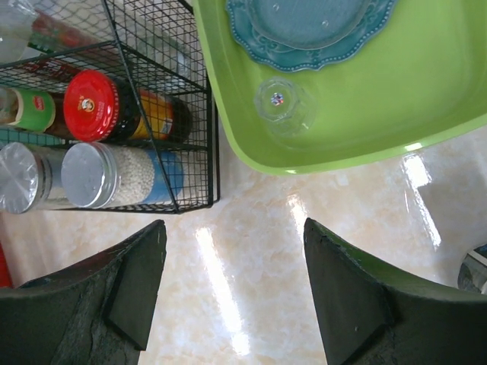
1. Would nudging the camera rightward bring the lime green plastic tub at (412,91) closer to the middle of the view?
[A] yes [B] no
A
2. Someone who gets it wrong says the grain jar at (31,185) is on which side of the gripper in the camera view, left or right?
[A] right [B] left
A
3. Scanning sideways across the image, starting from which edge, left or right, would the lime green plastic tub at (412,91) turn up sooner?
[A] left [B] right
B
